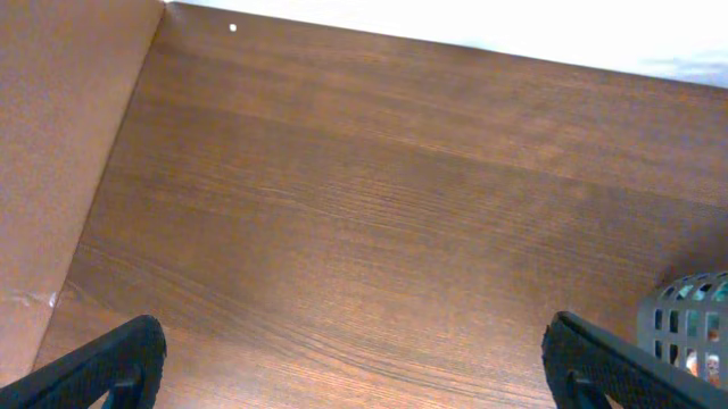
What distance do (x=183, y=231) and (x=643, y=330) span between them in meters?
0.537

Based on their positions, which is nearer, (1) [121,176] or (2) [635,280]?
(2) [635,280]

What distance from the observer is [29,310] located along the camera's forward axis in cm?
44.1

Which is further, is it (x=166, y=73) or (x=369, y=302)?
(x=166, y=73)

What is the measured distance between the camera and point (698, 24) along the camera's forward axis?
37.2 cm

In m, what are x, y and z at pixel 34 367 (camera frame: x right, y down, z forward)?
(-0.398, 0.195, 0.440)

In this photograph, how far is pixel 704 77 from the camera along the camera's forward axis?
1.441ft

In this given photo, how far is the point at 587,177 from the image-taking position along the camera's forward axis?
43.9 cm

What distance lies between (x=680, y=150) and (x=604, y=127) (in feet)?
0.295

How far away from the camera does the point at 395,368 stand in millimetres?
411

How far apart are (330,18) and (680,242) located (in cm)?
50.8

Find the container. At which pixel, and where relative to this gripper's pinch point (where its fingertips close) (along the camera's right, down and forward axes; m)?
(694, 324), offset (0.288, 0.070, 0.224)

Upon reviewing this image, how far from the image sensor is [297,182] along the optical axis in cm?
46.3

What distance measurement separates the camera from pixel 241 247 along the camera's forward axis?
0.451 meters

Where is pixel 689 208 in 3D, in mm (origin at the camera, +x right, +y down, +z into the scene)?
(376, 3, 423)

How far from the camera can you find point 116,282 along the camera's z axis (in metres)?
0.453

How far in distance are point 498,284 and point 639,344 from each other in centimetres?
15.5

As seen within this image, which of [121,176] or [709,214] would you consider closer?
[709,214]
